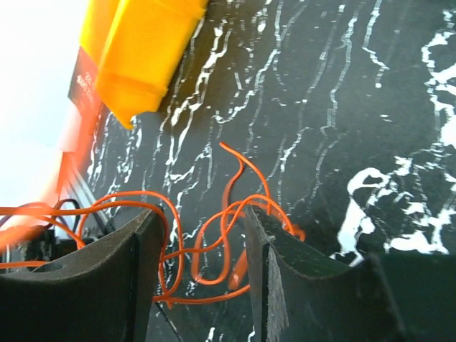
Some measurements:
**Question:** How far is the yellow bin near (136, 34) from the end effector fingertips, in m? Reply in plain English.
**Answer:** Straight-line range from the fingertips to the yellow bin near (136, 34): 0.215 meters.

